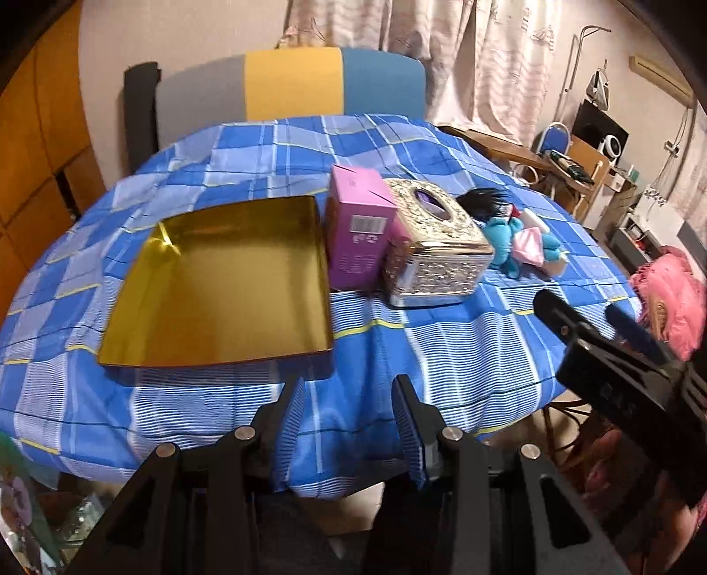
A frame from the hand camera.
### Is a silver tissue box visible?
Yep.

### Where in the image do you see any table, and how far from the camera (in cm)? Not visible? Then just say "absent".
(442, 354), 29 cm

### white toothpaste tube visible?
Nope.

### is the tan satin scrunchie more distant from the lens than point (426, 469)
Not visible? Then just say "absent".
absent

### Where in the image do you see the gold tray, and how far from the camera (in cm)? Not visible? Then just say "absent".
(221, 288), 34 cm

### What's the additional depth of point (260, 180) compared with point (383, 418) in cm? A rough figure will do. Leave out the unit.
29

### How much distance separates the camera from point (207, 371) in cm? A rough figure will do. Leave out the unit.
22

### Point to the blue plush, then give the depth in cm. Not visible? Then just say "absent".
(513, 248), 38 cm

